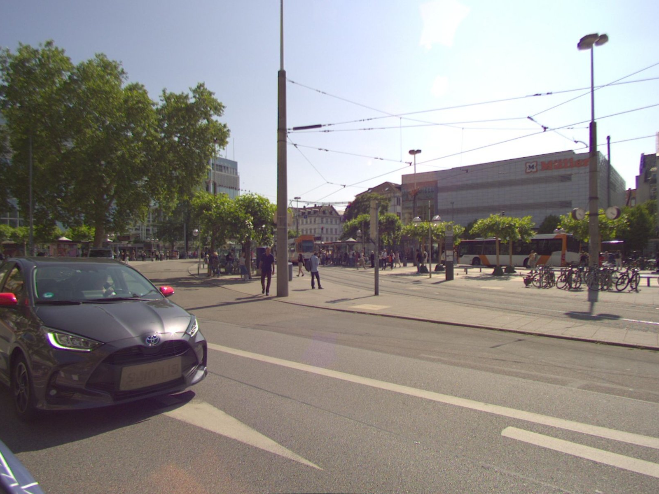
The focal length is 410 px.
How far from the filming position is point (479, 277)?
31051mm

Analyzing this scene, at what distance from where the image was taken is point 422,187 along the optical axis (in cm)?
7143

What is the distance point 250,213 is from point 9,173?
2359cm

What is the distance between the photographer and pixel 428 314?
12071 mm

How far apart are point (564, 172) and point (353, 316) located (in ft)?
196

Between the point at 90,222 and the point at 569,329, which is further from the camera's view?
the point at 90,222

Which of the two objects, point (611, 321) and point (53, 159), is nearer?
point (611, 321)

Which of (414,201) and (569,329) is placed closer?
(569,329)

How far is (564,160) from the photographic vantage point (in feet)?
196

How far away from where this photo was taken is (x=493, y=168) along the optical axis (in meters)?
74.7

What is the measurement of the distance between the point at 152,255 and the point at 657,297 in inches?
2526

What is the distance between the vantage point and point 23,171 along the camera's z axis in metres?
37.0

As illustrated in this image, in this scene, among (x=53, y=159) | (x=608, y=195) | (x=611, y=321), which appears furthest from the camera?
(x=608, y=195)

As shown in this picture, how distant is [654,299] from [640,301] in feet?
3.84

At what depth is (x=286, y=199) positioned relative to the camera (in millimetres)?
15101

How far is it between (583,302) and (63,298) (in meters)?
16.2

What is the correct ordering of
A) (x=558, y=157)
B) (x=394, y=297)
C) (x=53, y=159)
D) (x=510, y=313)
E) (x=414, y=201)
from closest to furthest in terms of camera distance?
(x=510, y=313) → (x=394, y=297) → (x=53, y=159) → (x=414, y=201) → (x=558, y=157)

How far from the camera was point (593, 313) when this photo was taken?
12659mm

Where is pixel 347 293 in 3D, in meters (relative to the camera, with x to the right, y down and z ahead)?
(0.81, 2.13, 19.44)

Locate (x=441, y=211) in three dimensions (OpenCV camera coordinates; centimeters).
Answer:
(1883, -579, 6965)

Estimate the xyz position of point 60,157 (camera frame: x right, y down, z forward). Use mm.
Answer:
(-22362, -7282, 33728)

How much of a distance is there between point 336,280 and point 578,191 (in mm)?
45856

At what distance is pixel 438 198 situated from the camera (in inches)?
2753
